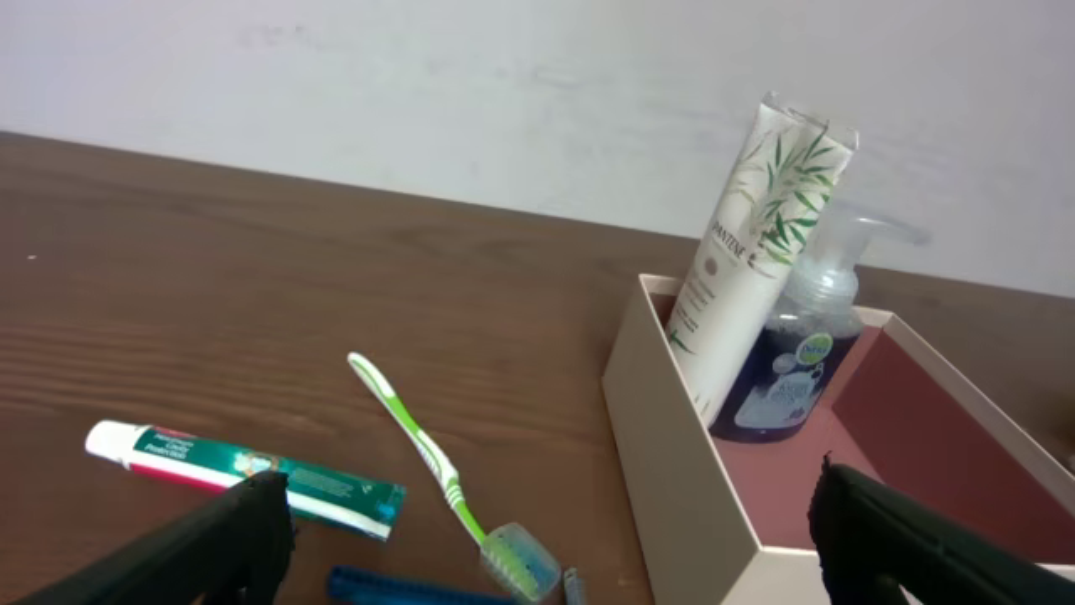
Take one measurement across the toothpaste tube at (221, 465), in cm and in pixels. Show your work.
Physical size ≈ 14.7 cm
Opposite edges: (90, 429), (395, 514)
Size in pixels = √((395 - 90)² + (514 - 429)²) = 317 px
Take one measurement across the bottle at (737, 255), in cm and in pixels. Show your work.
Physical size ≈ 4.9 cm
Opposite edges: (703, 238), (785, 280)
Size in pixels = √((785 - 703)² + (280 - 238)²) = 92 px
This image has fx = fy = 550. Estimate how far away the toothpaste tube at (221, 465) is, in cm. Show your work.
Distance = focal length × physical size / size in pixels = 550 × 14.7 / 317 = 25.5 cm
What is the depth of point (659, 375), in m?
0.289
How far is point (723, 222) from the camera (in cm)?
28.4
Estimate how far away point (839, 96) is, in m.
0.581
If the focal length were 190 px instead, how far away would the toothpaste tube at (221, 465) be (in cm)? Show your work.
Distance = focal length × physical size / size in pixels = 190 × 14.7 / 317 = 8.8 cm
